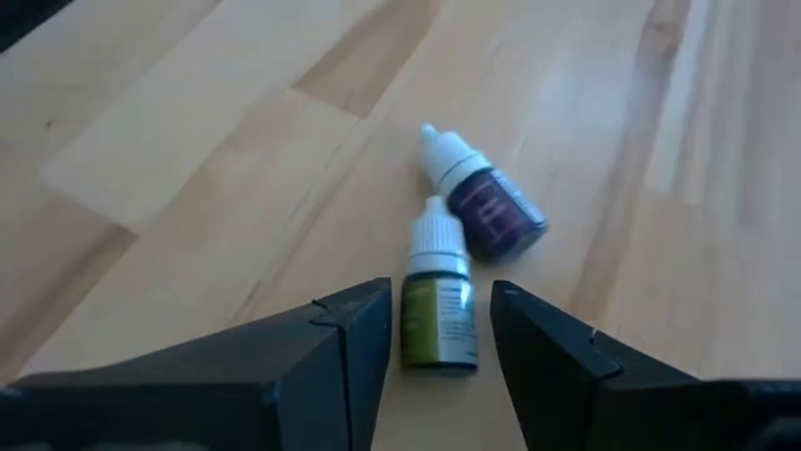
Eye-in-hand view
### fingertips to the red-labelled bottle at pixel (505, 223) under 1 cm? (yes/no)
No

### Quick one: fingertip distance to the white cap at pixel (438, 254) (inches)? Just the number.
0.5

